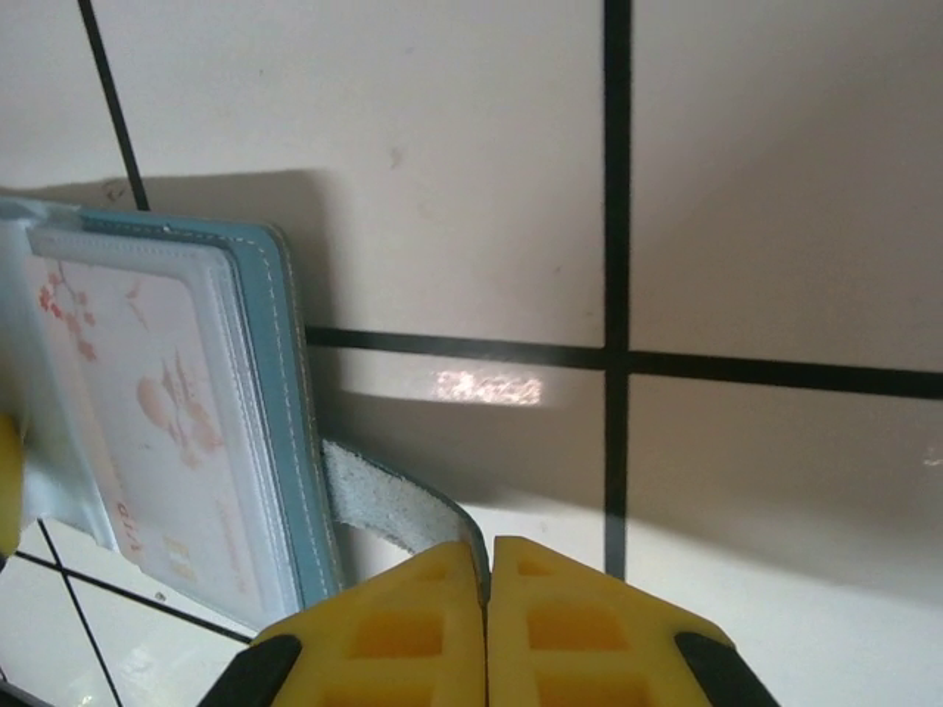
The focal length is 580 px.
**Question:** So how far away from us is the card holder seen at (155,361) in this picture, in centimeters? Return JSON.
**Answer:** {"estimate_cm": 12.0}

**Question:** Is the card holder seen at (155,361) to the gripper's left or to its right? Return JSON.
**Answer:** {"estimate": "left"}

